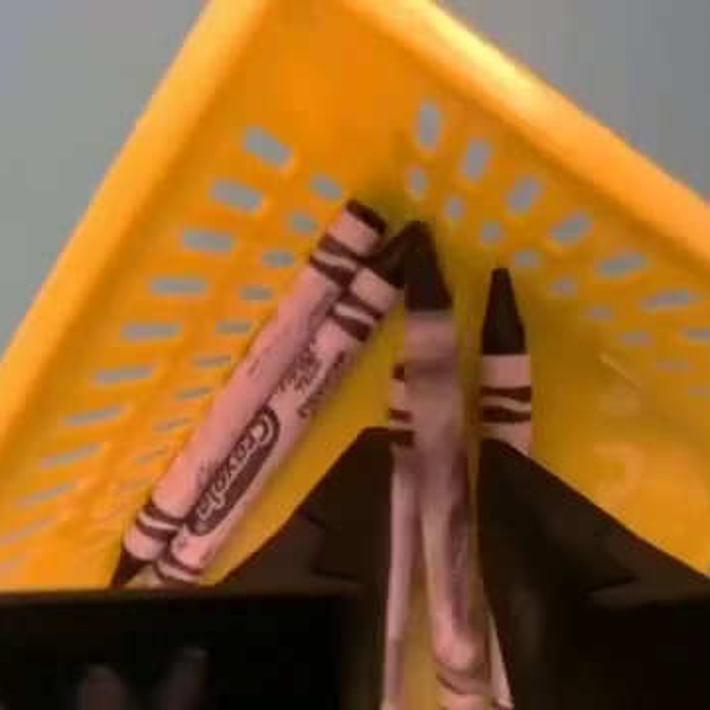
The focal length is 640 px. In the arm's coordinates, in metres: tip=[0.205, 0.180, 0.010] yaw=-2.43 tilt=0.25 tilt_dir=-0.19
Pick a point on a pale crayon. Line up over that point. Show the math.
Pale crayon: pixel (430, 492)
Going straight down, the gripper lands at: (441, 469)
Offset right in the picture: about -0.001 m
Offset up in the picture: about 0.000 m
Picture right, in the arm's axes = (cos(yaw), sin(yaw)) = (cos(-2.43), sin(-2.43)) = (-0.757, -0.653)
Picture up, in the arm's axes = (-sin(yaw), cos(yaw)) = (0.653, -0.757)
Move = offset right * picture right + offset up * picture up = -0.001 * (-0.757, -0.653) + 0.000 * (0.653, -0.757) = (0.001, 0.001) m
Target = tip + move = (0.205, 0.180) + (0.001, 0.001) = (0.206, 0.181) m
Length of the move = sqrt(0.001^2 + 0.001^2) = 0.001 m
Lined up before the move (within 0.02 m)? 0.001 < 0.02, so yes
